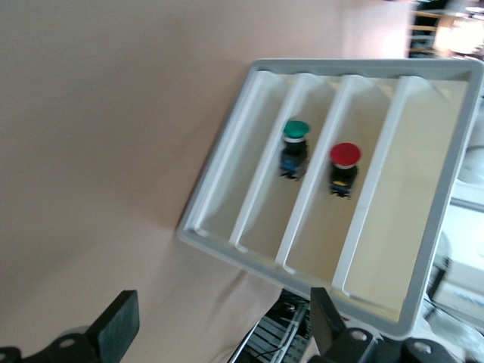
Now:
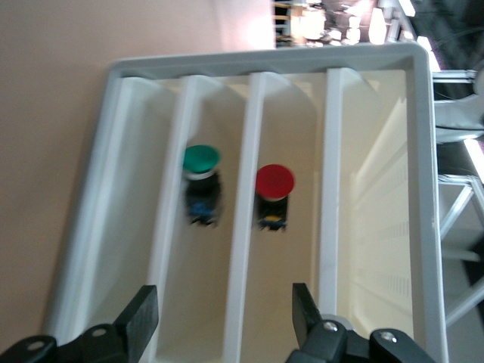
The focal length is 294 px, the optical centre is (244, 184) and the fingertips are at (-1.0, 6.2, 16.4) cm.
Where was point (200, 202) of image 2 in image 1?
[289, 159]
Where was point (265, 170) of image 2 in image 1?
[339, 146]
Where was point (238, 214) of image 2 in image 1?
[308, 172]
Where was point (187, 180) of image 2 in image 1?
[284, 141]
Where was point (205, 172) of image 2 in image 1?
[296, 138]
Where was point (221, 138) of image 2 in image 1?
[316, 119]
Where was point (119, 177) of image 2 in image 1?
[242, 135]
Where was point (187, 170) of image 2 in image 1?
[285, 134]
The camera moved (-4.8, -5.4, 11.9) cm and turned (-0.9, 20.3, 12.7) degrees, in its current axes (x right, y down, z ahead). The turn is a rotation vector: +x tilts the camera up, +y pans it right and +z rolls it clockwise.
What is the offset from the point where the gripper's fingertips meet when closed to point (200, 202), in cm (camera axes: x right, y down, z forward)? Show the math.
Same point in image 1: (289, 159)
Lens distortion: small
Without the rotation = (289, 159) rotated by (0.9, -20.3, -12.7) degrees = (177, 156)
Parallax in y = 156 - 202 = -46 px
Pixels from centre = 156 - 184 = -28 px
Depth = (focal length * move down - pixels from centre * move ahead) / parallax = (294 * (-5.4) - (-28) * 11.9) / (-46) = (-1587.6 - (-333.2)) / (-46) = -1254.4 / (-46) = 27.3 cm
Right of the camera = (x - centre x) * depth / focal length = (200 - 244) * 27.3 / 294 = -4.1 cm
Down from the camera = (y - centre y) * depth / focal length = (202 - 184) * 27.3 / 294 = 1.7 cm
Offset = (right, down, depth) - fingertips = (-4.1, 1.7, 27.3) - (-1.0, 6.2, 16.4) = (-3.1, -4.5, 10.9) cm
If I closed now, would that point be between the fingertips? no
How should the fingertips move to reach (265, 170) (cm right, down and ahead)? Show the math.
Same point in image 1: (339, 146)
Lens distortion: small
Without the rotation = (339, 146) rotated by (0.9, -20.3, -12.7) degrees = (222, 135)
Parallax in x = 222 - 265 = -43 px
Pixels from centre = 222 - 244 = -22 px
Depth = (focal length * move right - pixels from centre * move ahead) / parallax = (294 * (-4.8) - (-22) * 11.9) / (-43) = (-1411.2 - (-261.8)) / (-43) = -1149.4 / (-43) = 26.7 cm
Right of the camera = (x - centre x) * depth / focal length = (265 - 244) * 26.7 / 294 = 1.9 cm
Down from the camera = (y - centre y) * depth / focal length = (170 - 184) * 26.7 / 294 = -1.3 cm
Offset = (right, down, depth) - fingertips = (1.9, -1.3, 26.7) - (-1.0, 6.2, 16.4) = (2.9, -7.5, 10.3) cm
If I closed now, would that point be between the fingertips? no
